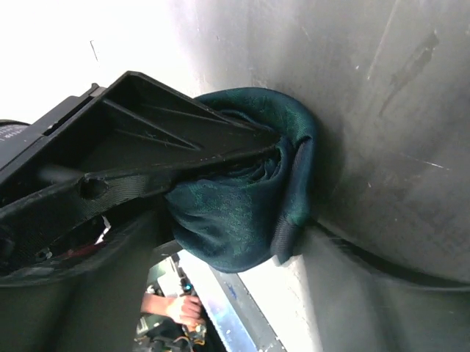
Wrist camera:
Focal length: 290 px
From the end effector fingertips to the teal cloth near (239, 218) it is 3.8 centimeters.
